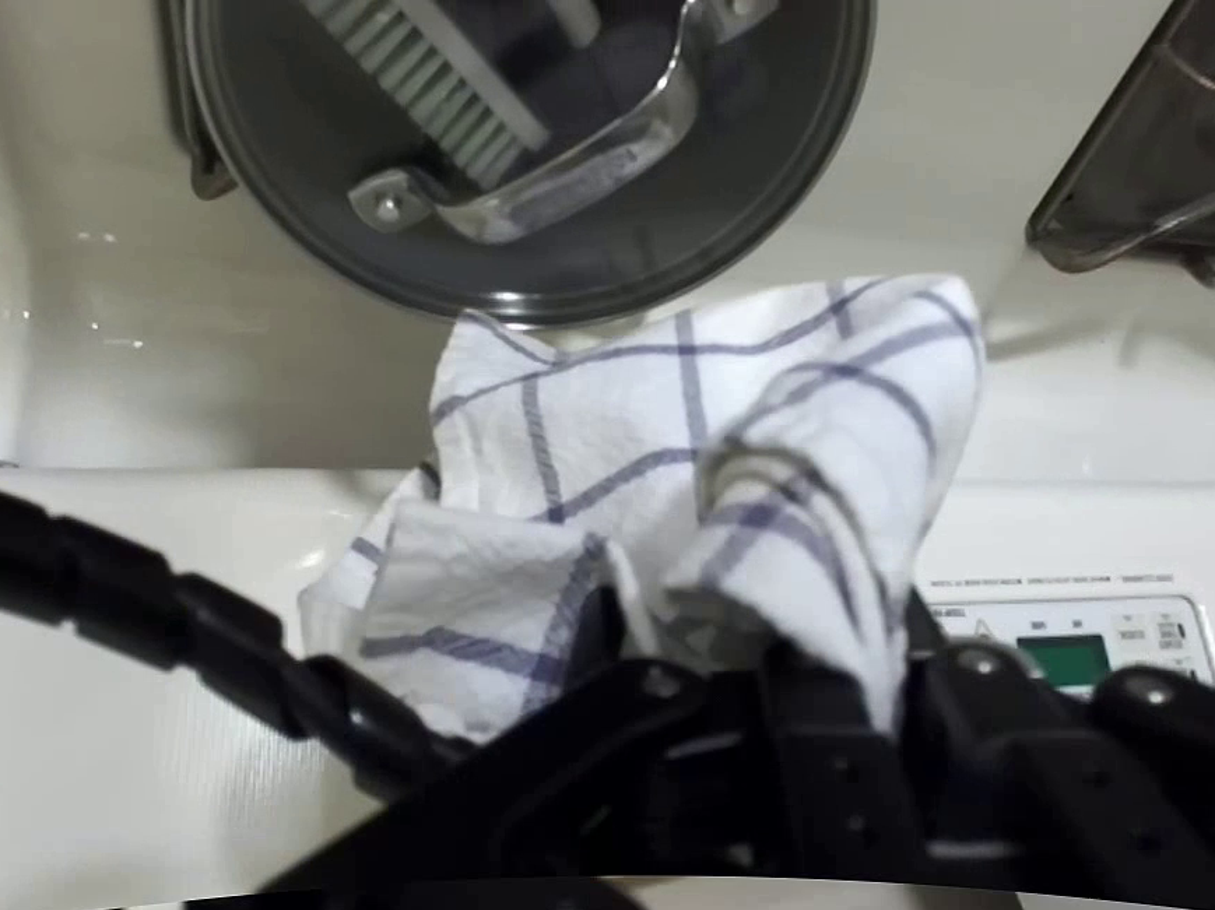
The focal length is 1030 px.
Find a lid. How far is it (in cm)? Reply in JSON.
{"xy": [394, 148], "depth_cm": 29.5}
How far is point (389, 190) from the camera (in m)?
0.27
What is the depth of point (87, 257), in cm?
44.6
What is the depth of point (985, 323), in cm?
58.0
